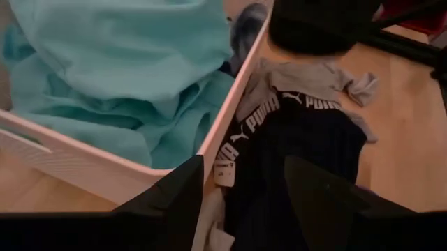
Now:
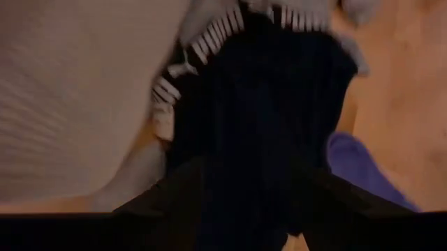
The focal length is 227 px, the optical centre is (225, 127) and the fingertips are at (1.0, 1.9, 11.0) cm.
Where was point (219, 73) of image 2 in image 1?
[264, 139]
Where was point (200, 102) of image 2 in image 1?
[253, 160]
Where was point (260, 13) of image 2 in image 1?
[290, 97]
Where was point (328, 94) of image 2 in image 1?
[346, 156]
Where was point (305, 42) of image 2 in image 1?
[324, 117]
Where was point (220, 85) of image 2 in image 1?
[265, 148]
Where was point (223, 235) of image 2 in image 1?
out of view
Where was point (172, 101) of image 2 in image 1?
[233, 158]
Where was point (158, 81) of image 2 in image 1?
[224, 144]
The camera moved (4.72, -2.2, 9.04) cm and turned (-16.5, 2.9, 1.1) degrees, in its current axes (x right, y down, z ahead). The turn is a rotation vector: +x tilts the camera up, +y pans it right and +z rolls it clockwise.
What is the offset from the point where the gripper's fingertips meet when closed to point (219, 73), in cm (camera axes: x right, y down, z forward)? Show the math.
Match in image 1: (264, 139)
Lens distortion: small
Without the rotation = (264, 139) rotated by (16.5, -2.9, -1.1) degrees = (253, 72)
Shift in x = 253 - 219 = 34 px
Pixels from centre = 253 - 225 = 28 px
Depth = (focal length * move right - pixels from centre * move ahead) / shift = (227 * 4.72 - 28 * 9.04) / 34 = (1071.44 - 253.12) / 34 = 818.32 / 34 = 24.1 cm
Right of the camera = (x - centre x) * depth / focal length = (219 - 225) * 24.1 / 227 = -0.6 cm
Down from the camera = (y - centre y) * depth / focal length = (73 - 127) * 24.1 / 227 = -5.7 cm
From the fingertips = (right, down, depth) - fingertips = (-0.6, -5.7, 24.1) - (1.0, 1.9, 11.0) = (-1.6, -7.6, 13.1) cm
Between the fingers? no
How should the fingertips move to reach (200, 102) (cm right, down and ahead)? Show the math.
Match in image 1: (253, 160)
Lens distortion: small
Without the rotation = (253, 160) rotated by (16.5, -2.9, -1.1) degrees = (241, 94)
Shift in x = 241 - 200 = 41 px
Pixels from centre = 241 - 225 = 16 px
Depth = (focal length * move right - pixels from centre * move ahead) / shift = (227 * 4.72 - 16 * 9.04) / 41 = (1071.44 - 144.64) / 41 = 926.8 / 41 = 22.6 cm
Right of the camera = (x - centre x) * depth / focal length = (200 - 225) * 22.6 / 227 = -2.5 cm
Down from the camera = (y - centre y) * depth / focal length = (102 - 127) * 22.6 / 227 = -2.5 cm
From the fingertips = (right, down, depth) - fingertips = (-2.5, -2.5, 22.6) - (1.0, 1.9, 11.0) = (-3.5, -4.4, 11.6) cm
Between the fingers? no
